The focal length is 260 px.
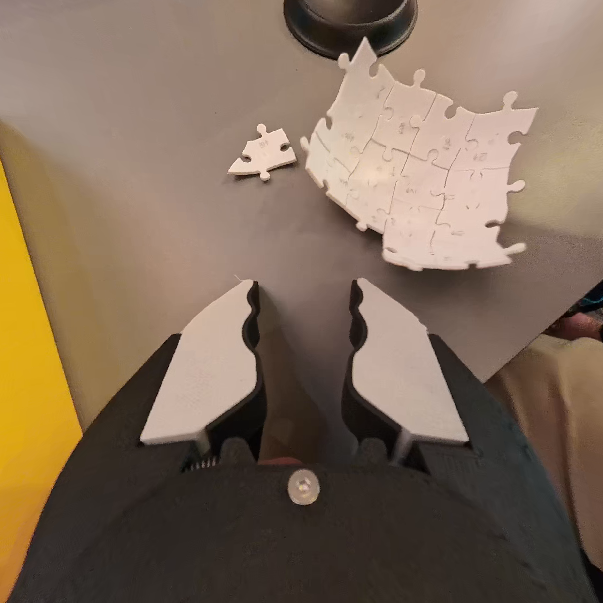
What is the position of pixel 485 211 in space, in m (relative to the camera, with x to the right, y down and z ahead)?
(0.094, -0.046, 0.133)

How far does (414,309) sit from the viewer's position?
5.56 inches

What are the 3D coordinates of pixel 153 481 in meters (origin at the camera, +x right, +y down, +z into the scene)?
(-0.030, 0.036, 0.053)

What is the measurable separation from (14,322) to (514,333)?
245mm

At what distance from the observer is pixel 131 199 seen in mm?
158

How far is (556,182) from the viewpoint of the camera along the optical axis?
0.154 metres

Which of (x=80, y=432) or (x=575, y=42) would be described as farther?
(x=575, y=42)

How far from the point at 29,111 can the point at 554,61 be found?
341 millimetres

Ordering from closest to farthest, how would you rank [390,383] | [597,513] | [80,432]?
[390,383]
[80,432]
[597,513]

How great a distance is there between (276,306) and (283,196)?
0.218 ft

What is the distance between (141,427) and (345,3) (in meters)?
0.252

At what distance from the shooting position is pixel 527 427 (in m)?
0.195

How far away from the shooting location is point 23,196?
15.9cm

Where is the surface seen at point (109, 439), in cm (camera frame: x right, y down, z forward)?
(-4.4, 3.2, 6.1)

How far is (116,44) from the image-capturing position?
0.181 m

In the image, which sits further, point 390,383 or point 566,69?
point 566,69

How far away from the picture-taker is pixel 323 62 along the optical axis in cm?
17.5

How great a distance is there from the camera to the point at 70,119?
0.170 metres

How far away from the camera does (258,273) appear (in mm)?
147

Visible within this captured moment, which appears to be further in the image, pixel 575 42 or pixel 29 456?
pixel 575 42

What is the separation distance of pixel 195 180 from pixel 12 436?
0.144 metres

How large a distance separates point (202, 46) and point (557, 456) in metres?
0.372

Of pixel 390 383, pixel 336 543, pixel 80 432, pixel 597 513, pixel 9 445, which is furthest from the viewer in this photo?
pixel 597 513
